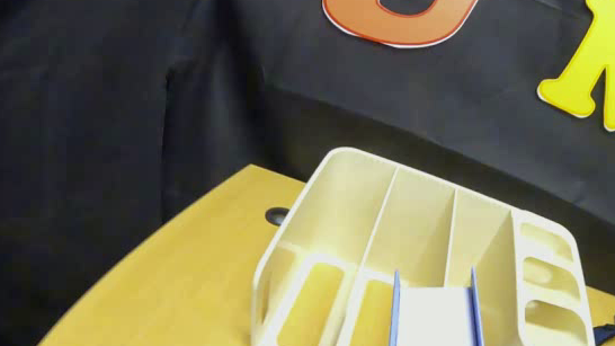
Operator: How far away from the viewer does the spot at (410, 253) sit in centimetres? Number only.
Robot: 46.8
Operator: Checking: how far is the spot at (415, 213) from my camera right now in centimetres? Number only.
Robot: 44.4
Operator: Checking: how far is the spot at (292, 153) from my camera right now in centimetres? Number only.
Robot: 71.6
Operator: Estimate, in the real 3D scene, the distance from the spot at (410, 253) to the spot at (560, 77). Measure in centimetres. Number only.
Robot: 43.0
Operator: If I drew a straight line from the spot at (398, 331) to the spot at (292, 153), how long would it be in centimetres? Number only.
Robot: 60.7
